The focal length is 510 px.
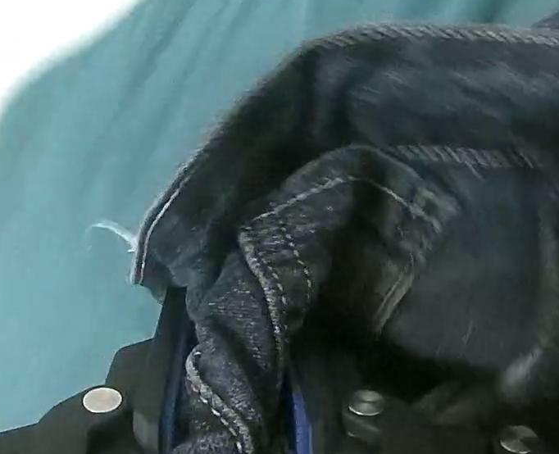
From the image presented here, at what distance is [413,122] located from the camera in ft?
0.408

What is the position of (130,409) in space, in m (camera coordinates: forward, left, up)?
(0.080, 0.025, -0.032)

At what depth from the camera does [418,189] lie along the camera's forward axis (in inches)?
5.18

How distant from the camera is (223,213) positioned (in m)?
0.116

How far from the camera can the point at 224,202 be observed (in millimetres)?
116

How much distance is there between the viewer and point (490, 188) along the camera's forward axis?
0.430 feet

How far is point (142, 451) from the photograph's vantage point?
0.248 ft

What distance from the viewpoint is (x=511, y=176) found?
130 millimetres

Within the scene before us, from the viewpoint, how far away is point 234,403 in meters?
0.086

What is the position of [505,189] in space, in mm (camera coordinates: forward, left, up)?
(130, -63, 9)

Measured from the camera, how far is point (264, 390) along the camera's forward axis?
89mm

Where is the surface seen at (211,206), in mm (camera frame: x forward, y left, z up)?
(115, 16, 5)

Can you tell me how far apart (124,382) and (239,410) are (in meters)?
0.021

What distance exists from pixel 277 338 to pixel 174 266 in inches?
1.38
